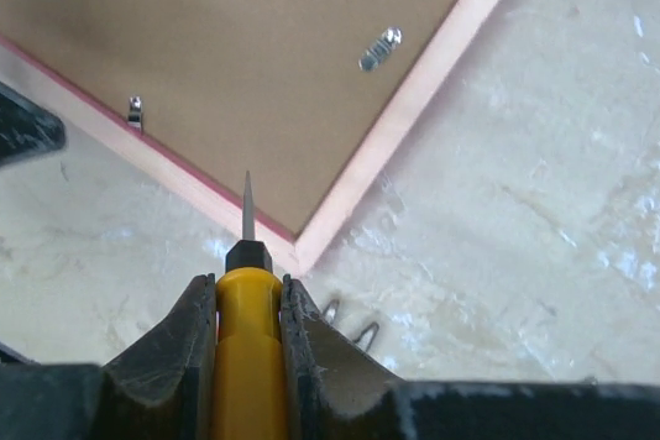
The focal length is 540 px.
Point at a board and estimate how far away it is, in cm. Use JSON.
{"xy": [207, 4], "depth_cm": 26.9}
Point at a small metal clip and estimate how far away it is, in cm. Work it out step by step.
Pixel: (388, 41)
Edge pixels: (361, 69), (399, 31)
Size in pixels = √((399 − 361)² + (69 − 31)²) = 54 px
Actual size ≈ 2.5 cm
Depth = focal length × actual size / size in pixels = 540 × 2.5 / 54 = 25.0 cm
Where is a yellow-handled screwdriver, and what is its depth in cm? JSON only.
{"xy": [250, 415], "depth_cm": 9.3}
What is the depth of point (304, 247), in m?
0.276
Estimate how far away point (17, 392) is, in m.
0.034
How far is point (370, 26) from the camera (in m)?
0.250
